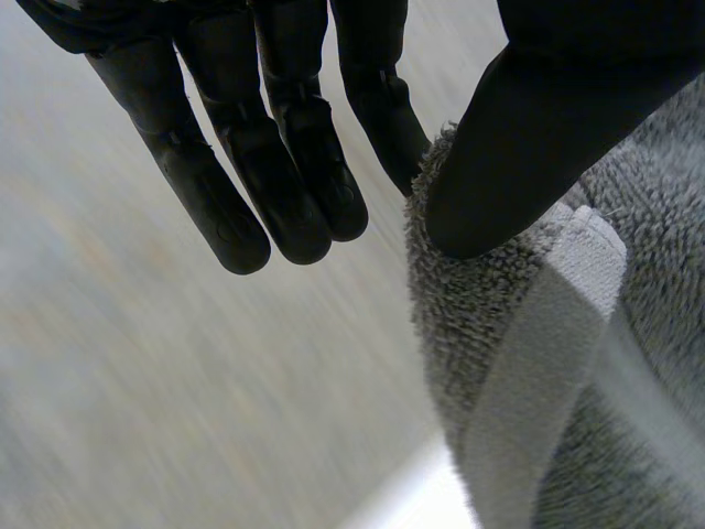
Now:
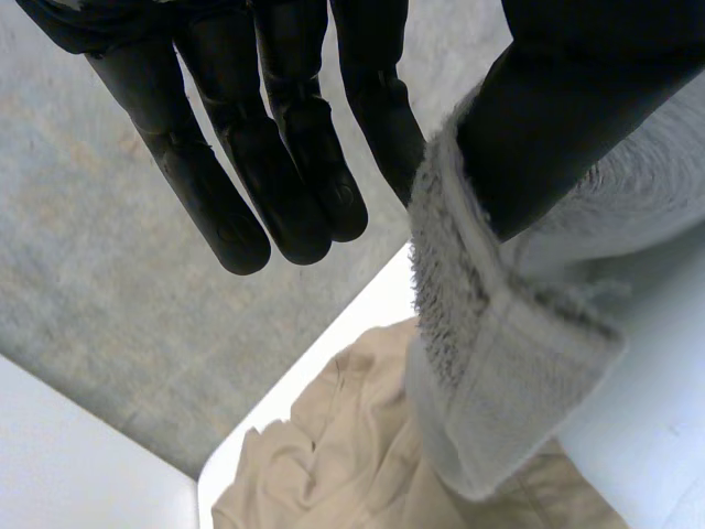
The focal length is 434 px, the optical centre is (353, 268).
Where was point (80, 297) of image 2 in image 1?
[30, 431]
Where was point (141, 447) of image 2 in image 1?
out of view
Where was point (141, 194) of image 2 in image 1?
[145, 303]
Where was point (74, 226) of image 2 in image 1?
[49, 334]
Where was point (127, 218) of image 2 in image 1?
[120, 332]
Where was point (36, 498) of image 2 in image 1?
out of view
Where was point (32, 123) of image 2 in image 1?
[35, 206]
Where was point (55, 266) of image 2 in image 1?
[9, 385]
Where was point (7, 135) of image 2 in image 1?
[1, 215]
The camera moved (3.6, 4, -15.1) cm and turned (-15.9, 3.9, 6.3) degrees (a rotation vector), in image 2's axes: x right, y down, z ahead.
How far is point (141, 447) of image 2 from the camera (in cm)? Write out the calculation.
Same point in image 1: out of view, so can't triangulate
Estimated depth ≈ 64.0 cm
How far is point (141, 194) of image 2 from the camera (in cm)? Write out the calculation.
Same point in image 1: (145, 303)
Lens distortion: small
With the camera's turn undone = (145, 303) rotated by (15.9, -3.9, -6.3) degrees = (104, 206)
Disparity in x = 104 − 141 = -37 px
Pixels from centre = 104 − 353 = -249 px
Depth = (focal length × move right − pixels from centre × move ahead) / disparity = (434 × 3.6 − (-249) × (-15.1)) / (-37) = (1562.4 − 3759.9) / (-37) = -2197.5 / (-37) = 59.4 cm
